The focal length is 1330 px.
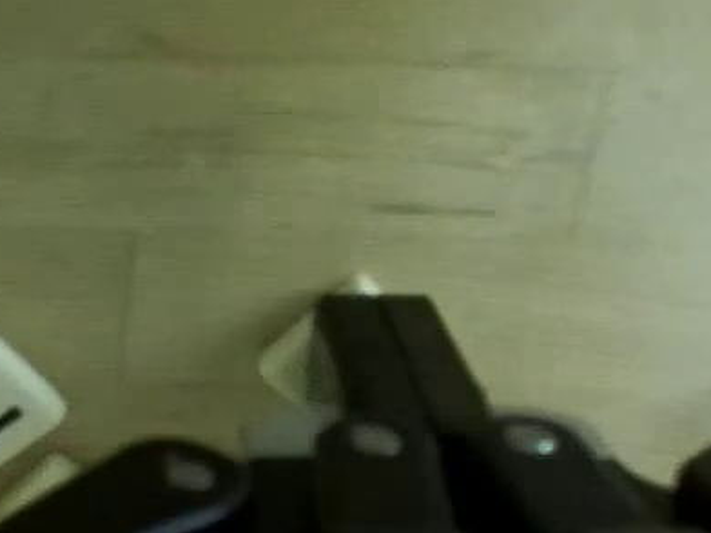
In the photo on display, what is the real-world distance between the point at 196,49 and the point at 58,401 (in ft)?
0.17

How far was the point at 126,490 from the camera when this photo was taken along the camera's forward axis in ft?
0.38

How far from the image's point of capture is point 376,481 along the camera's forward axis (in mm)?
123

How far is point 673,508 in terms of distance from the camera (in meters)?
0.13

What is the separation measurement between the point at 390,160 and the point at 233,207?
2.0cm

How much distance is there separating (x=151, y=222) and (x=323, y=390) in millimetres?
31

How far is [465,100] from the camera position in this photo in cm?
16.4

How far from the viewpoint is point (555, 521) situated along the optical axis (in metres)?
0.12

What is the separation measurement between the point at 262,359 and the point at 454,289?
2.7 cm

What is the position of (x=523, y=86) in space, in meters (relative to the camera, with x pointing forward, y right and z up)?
(0.164, 0.019, 0.022)

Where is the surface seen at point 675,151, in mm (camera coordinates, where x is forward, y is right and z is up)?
(173, 39, 14)

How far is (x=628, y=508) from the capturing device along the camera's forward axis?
122 mm

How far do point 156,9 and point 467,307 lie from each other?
58 millimetres

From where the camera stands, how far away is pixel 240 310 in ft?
0.57

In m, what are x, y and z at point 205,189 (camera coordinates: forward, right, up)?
(0.164, -0.019, 0.010)

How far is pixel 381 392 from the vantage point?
14.2 cm

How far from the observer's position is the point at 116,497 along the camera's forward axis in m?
0.12
